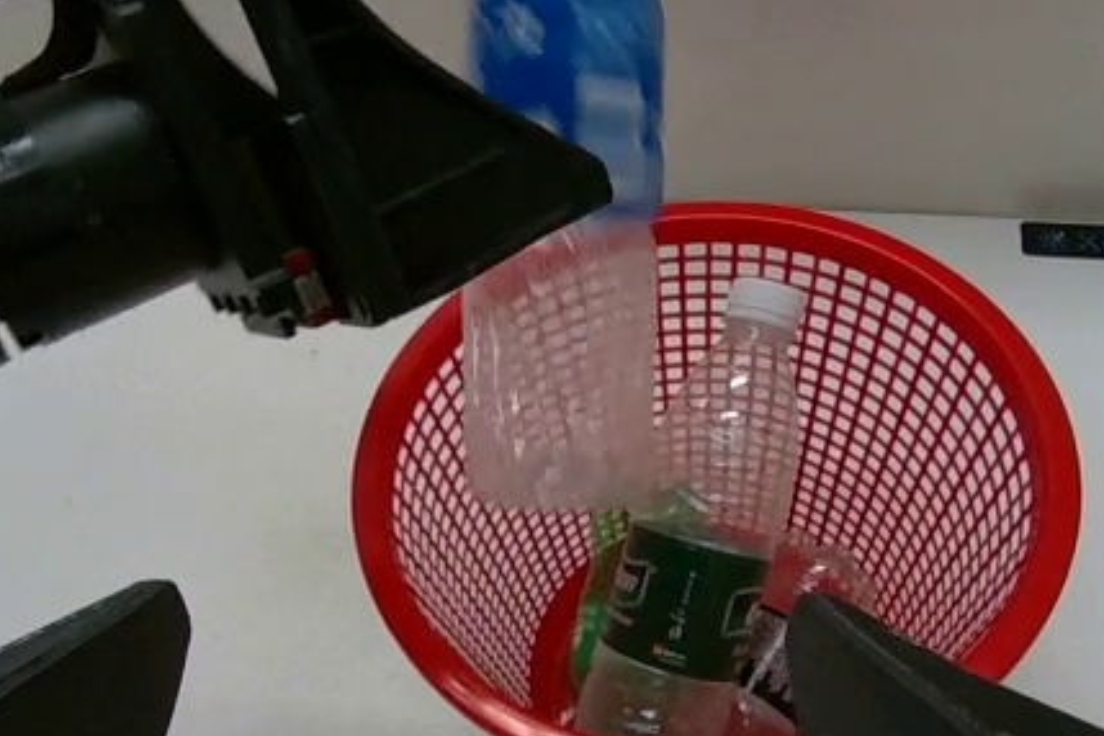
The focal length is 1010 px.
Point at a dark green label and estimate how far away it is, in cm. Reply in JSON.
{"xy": [688, 593], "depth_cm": 40.3}
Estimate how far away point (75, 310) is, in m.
0.244
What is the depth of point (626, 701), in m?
0.416
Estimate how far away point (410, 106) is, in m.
0.235
